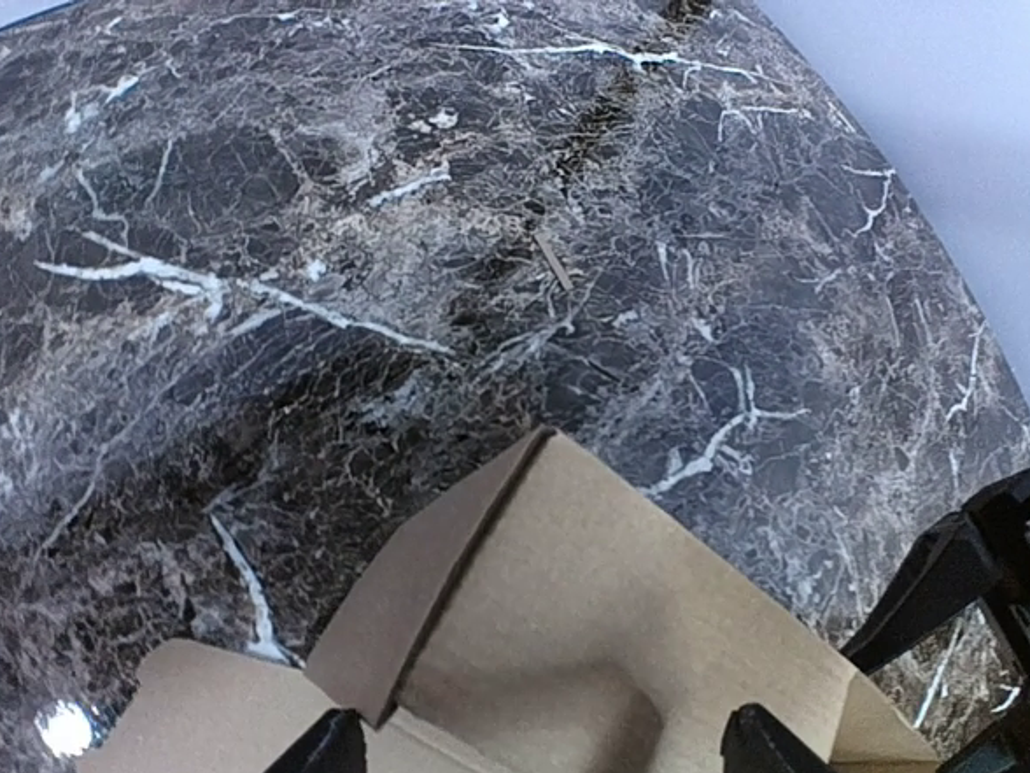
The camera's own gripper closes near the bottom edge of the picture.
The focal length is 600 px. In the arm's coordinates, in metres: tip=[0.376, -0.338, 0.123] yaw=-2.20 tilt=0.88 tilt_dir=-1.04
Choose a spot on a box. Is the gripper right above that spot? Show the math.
Box: pixel (545, 649)
Going straight down, the gripper lands at: (546, 740)
Error right in the image ≈ 0.000 m
Error up in the image ≈ 0.016 m
Image right, in the arm's axes = (cos(yaw), sin(yaw)) = (cos(-2.20), sin(-2.20)) = (-0.589, -0.808)
Image up, in the arm's axes = (-sin(yaw), cos(yaw)) = (0.808, -0.589)
Move = error right · image right + error up · image up = 0.000 · (-0.589, -0.808) + 0.016 · (0.808, -0.589) = (0.013, -0.009) m
Goal = tip + move = (0.376, -0.338) + (0.013, -0.009) = (0.389, -0.347) m
Length of the move = √(0.013² + (-0.009)²) = 0.016 m
Lined up (within 0.02 m)? 0.016 < 0.02, so yes
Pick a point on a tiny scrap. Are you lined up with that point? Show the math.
Tiny scrap: pixel (542, 237)
Going straight down, the gripper lands at: (546, 740)
Error right in the image ≈ 0.049 m
Error up in the image ≈ 0.190 m
Image right, in the arm's axes = (cos(yaw), sin(yaw)) = (cos(-2.20), sin(-2.20)) = (-0.589, -0.808)
Image up, in the arm's axes = (-sin(yaw), cos(yaw)) = (0.808, -0.589)
Move = error right · image right + error up · image up = 0.049 · (-0.589, -0.808) + 0.190 · (0.808, -0.589) = (0.125, -0.152) m
Goal = tip + move = (0.376, -0.338) + (0.125, -0.152) = (0.501, -0.490) m
Length of the move = √(0.125² + (-0.152)²) = 0.197 m
Lined up (within 0.02 m)? 0.197 ≥ 0.02, so no
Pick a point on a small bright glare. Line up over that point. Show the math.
Small bright glare: pixel (67, 728)
Going straight down, the gripper lands at: (546, 740)
Error right in the image ≈ -0.115 m
Error up in the image ≈ -0.022 m
Image right, in the arm's axes = (cos(yaw), sin(yaw)) = (cos(-2.20), sin(-2.20)) = (-0.589, -0.808)
Image up, in the arm's axes = (-sin(yaw), cos(yaw)) = (0.808, -0.589)
Move = error right · image right + error up · image up = -0.115 · (-0.589, -0.808) + (-0.022) · (0.808, -0.589) = (0.050, 0.106) m
Goal = tip + move = (0.376, -0.338) + (0.050, 0.106) = (0.426, -0.232) m
Length of the move = √(0.050² + 0.106²) = 0.117 m
Lined up already (within 0.02 m)? 0.117 ≥ 0.02, so no
